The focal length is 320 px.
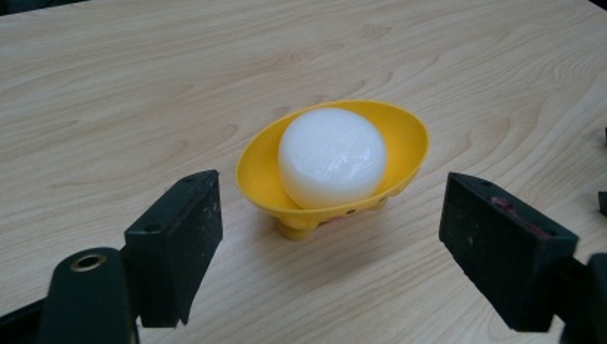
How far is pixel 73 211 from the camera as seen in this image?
22.0cm

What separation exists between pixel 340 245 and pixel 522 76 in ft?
0.919

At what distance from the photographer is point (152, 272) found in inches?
2.59

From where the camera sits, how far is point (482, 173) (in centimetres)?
26.4

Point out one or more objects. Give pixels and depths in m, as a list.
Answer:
- white ball (331,155): 0.182 m
- yellow bowl (400,143): 0.220 m

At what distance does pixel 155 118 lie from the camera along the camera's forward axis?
0.886 ft

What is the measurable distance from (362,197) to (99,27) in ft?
1.090

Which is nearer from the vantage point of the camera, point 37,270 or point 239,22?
point 37,270

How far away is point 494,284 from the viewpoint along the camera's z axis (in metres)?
0.077

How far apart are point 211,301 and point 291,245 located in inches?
2.41

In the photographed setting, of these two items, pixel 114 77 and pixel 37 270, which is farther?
pixel 114 77

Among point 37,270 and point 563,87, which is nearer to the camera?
point 37,270

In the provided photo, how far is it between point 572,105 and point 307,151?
300 mm

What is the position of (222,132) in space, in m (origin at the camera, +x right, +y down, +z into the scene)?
(-0.068, -0.033, 0.268)

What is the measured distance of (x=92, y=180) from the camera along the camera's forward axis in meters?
0.234

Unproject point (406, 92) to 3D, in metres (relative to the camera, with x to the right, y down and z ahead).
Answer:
(0.100, -0.077, 0.311)

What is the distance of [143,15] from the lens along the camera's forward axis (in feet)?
1.138

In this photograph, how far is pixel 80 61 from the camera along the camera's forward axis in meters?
0.301
